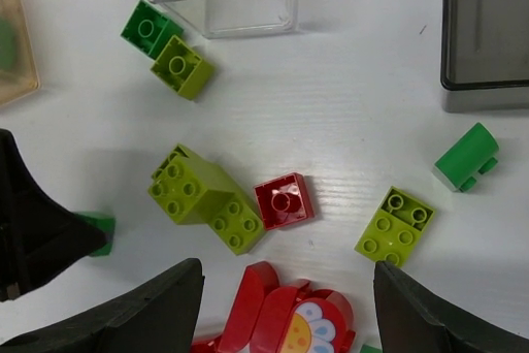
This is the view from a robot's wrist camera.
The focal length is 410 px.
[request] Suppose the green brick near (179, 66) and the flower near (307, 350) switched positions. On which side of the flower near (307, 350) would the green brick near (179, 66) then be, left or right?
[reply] right
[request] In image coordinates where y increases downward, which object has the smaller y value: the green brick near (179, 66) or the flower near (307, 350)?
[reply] the green brick
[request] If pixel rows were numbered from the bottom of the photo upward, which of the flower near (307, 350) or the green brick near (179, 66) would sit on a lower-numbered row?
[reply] the flower
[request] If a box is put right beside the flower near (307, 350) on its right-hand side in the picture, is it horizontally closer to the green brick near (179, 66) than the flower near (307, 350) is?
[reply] no
